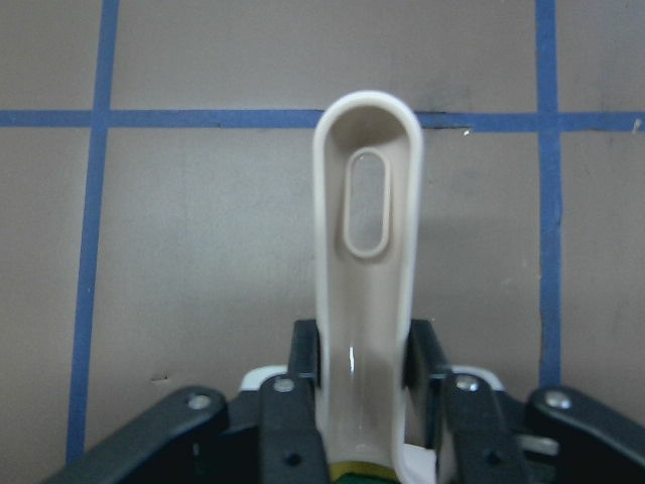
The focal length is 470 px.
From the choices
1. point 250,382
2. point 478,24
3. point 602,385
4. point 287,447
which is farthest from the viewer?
point 478,24

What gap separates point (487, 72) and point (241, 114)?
129 mm

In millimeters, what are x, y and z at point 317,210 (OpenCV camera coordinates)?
(-3, -9, 144)

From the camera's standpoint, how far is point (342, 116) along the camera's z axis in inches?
5.40

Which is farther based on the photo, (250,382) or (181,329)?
(181,329)

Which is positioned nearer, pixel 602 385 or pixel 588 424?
pixel 588 424

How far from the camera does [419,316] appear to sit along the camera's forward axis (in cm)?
22.8

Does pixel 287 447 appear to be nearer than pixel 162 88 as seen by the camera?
Yes

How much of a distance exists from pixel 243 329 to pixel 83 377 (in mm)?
89

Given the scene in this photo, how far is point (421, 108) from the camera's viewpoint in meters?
0.238

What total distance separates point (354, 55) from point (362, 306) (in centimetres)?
14.8

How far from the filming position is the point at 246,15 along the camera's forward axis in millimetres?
256

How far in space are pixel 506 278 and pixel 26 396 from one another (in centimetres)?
25.5

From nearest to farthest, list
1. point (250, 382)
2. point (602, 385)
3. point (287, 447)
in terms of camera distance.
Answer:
point (287, 447), point (250, 382), point (602, 385)

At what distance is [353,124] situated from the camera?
0.475 feet

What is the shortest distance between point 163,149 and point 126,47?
64 millimetres

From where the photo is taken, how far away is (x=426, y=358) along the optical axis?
12.6cm

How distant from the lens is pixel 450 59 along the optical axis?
0.239 meters

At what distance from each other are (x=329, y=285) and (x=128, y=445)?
3.25 inches

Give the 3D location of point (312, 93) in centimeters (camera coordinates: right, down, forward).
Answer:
(-0.7, -7.8, 24.6)

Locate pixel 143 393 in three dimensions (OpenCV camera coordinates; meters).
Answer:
(-0.094, 0.079, 0.239)

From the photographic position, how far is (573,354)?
21.9 centimetres

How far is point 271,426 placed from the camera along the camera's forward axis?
0.089m
